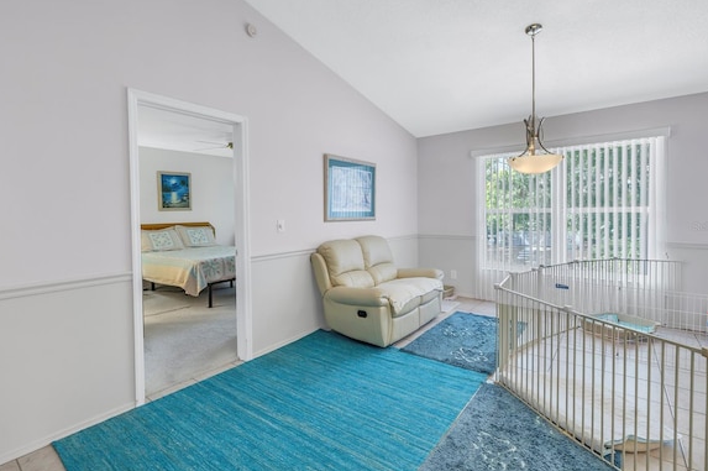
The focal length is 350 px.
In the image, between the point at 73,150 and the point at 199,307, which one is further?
the point at 199,307

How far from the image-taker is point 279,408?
94.3 inches

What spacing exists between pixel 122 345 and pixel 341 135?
3.03m

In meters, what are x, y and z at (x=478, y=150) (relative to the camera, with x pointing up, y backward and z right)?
(1.23, -5.11, 1.78)

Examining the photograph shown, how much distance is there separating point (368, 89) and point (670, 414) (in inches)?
158

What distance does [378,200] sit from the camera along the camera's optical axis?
16.0 ft

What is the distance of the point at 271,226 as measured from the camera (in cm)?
334

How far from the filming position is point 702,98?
3807mm

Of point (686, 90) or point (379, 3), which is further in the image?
point (686, 90)

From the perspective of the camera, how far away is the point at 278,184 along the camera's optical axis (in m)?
3.39

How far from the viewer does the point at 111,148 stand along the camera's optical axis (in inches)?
88.3

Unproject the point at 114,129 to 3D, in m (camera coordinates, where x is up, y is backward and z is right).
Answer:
(0.70, -2.25, -1.58)

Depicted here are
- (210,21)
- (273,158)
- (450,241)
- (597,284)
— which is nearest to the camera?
(210,21)

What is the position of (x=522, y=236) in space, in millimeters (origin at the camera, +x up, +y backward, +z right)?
(-10, -4902, 2275)

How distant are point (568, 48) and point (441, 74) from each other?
45.9 inches

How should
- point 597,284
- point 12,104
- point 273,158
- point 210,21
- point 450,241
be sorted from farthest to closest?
point 450,241 → point 597,284 → point 273,158 → point 210,21 → point 12,104

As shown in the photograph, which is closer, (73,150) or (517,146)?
(73,150)

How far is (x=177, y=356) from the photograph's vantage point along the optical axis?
3207mm

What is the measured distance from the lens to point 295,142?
358 centimetres

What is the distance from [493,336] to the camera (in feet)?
12.2

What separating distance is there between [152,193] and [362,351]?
5164mm

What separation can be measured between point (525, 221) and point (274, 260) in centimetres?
344

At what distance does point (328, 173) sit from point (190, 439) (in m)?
2.75
